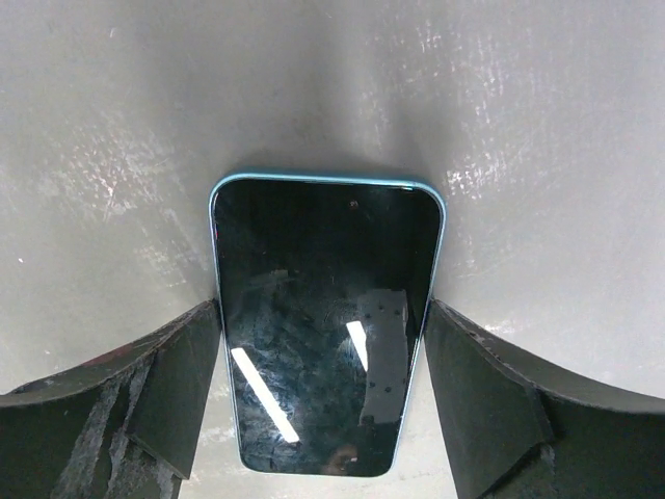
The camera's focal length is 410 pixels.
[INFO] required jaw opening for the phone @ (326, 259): 2.8 inches.
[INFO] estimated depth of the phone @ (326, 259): 5.2 inches.
